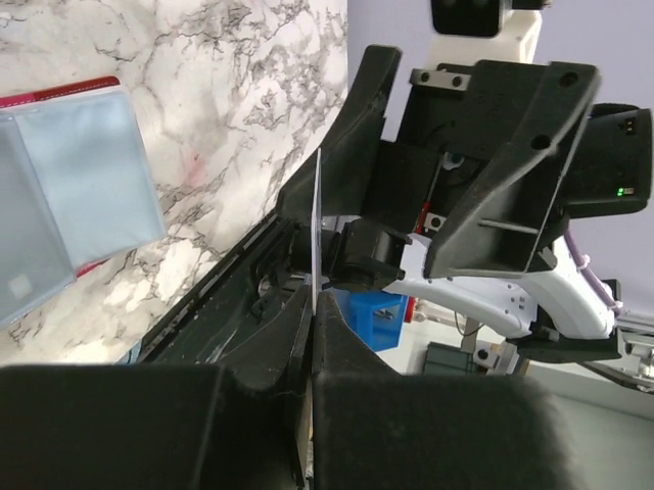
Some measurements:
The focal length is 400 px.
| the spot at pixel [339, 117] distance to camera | 216 mm. |
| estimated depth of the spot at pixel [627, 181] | 233 mm. |
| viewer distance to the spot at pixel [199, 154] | 337 mm. |
